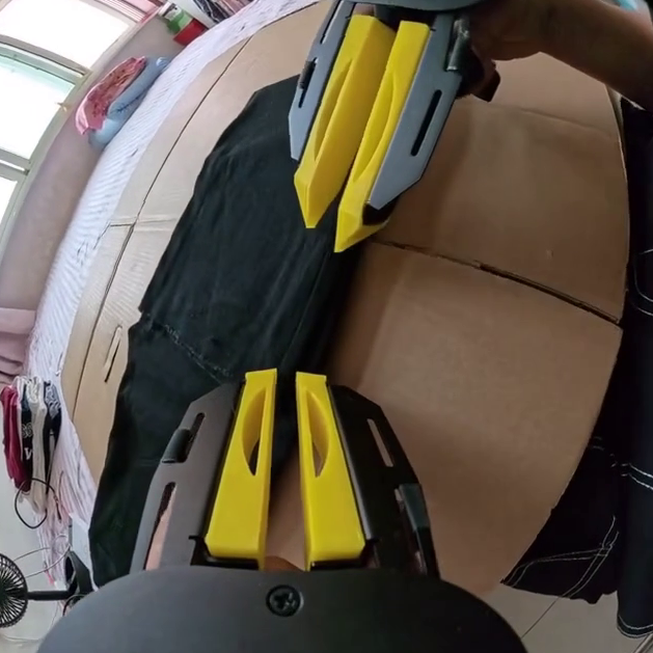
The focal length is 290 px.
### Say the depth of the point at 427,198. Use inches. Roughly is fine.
I'd estimate 10 inches.

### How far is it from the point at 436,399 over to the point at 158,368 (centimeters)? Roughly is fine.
About 37 centimeters apart.

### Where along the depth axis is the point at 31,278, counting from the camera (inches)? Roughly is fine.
71 inches, roughly.

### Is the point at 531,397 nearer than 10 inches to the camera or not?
Yes.

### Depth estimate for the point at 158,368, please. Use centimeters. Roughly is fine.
The depth is 38 centimeters.

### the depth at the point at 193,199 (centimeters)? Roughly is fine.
The point at 193,199 sits about 42 centimeters away.

